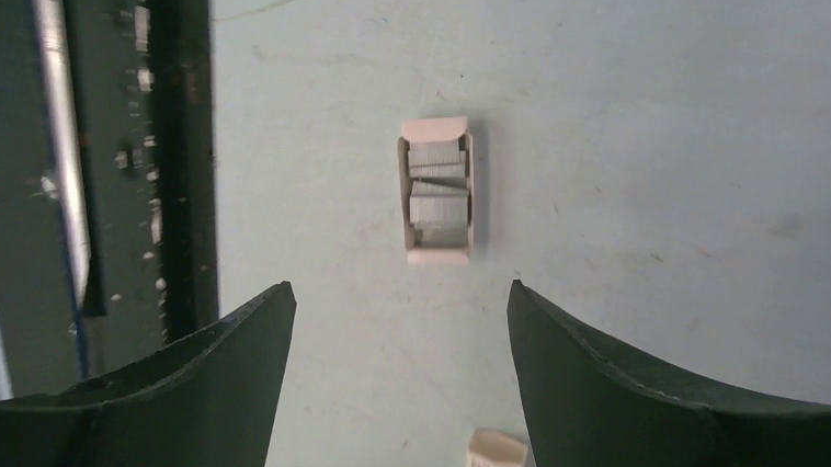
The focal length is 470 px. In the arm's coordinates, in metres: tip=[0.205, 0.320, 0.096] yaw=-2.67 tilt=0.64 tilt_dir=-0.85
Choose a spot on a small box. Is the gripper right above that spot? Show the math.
Small box: pixel (436, 247)
Going straight down, the gripper lands at: (430, 232)
Offset right in the picture ≈ 0.003 m
Offset up in the picture ≈ -0.007 m
Picture right, in the arm's axes = (cos(yaw), sin(yaw)) = (cos(-2.67), sin(-2.67)) = (-0.891, -0.454)
Picture up, in the arm's axes = (-sin(yaw), cos(yaw)) = (0.454, -0.891)
Move = offset right × picture right + offset up × picture up = 0.003 × (-0.891, -0.454) + (-0.007) × (0.454, -0.891) = (-0.006, 0.005) m
Target = tip + move = (0.205, 0.320) + (-0.006, 0.005) = (0.199, 0.325) m
Length of the move = √((-0.006)² + 0.005²) = 0.008 m
Lined up (within 0.02 m)? 0.008 < 0.02, so yes
